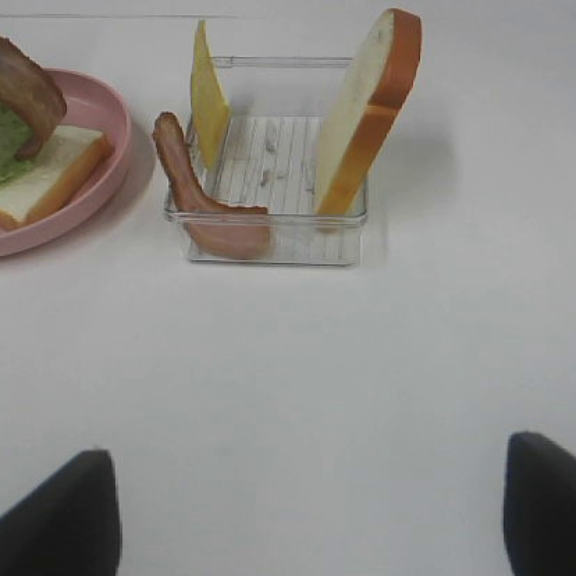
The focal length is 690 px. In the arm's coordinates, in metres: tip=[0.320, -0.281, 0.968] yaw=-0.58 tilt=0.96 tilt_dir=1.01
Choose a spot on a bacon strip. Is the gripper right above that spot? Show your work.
Bacon strip: at (240, 242)
Spot straight below the gripper: below the image
Gap right in the image ~ -0.040 m
Gap up in the image ~ 0.256 m
Image right, in the arm's axes = (cos(yaw), sin(yaw)) = (cos(-0.58), sin(-0.58)) = (0.836, -0.548)
Image up, in the arm's axes = (-sin(yaw), cos(yaw)) = (0.548, 0.836)
Move = gap right * image right + gap up * image up = -0.040 * (0.836, -0.548) + 0.256 * (0.548, 0.836) = (0.107, 0.236) m
New position = tip + move = (0.320, -0.281) + (0.107, 0.236) = (0.427, -0.045) m
Length of the move = sqrt(0.107**2 + 0.236**2) = 0.259 m
Lined up (within 0.02 m)? 0.259 >= 0.02, so no
